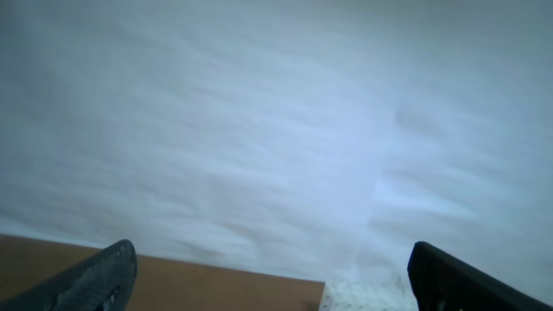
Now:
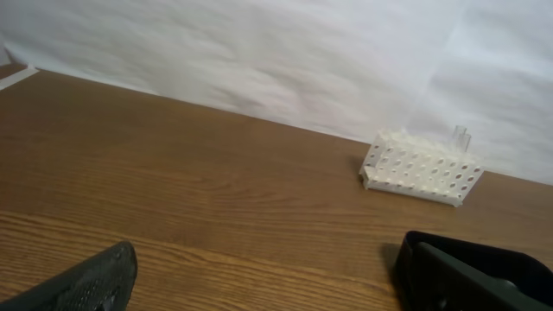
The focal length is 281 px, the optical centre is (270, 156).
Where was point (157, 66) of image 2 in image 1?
[123, 225]
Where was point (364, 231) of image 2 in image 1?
out of view
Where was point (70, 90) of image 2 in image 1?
[30, 257]
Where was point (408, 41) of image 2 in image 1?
[340, 194]
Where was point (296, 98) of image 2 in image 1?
[252, 246]
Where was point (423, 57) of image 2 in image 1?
[355, 205]
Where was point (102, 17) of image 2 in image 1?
[76, 187]
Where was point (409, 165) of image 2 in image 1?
out of view
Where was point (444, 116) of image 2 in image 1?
[384, 251]
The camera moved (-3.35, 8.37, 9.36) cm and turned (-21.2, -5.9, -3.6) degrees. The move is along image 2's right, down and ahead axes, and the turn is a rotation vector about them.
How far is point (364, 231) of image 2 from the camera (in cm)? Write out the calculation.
Match in image 1: out of view, so can't triangulate
Depth: about 39.1 cm
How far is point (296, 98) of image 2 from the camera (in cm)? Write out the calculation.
Match in image 1: (252, 246)
Lens distortion: small
Corrected for the turn = (252, 246) rotated by (21.2, 5.9, 3.6) degrees = (279, 139)
Shift in y = 139 - 98 = 41 px
Pixels from centre = 139 - 156 = -17 px
Depth = (focal length * move down - pixels from centre * move ahead) / shift = (281 * 8.37 - (-17) * 9.36) / 41 = (2351.97 - (-159.12)) / 41 = 2511.09 / 41 = 61.2 cm
